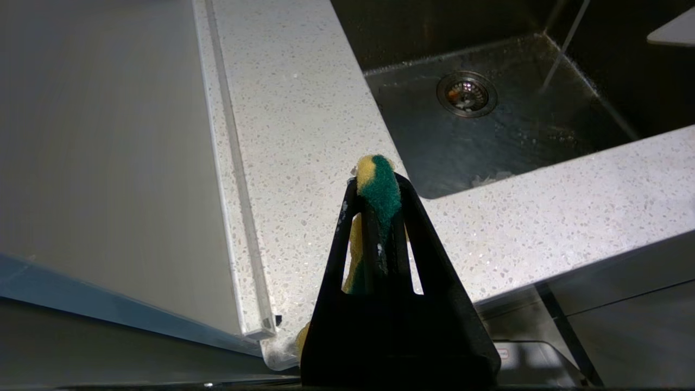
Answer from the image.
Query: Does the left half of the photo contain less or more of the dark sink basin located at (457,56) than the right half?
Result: Less.
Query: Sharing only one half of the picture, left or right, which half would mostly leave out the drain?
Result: Left.
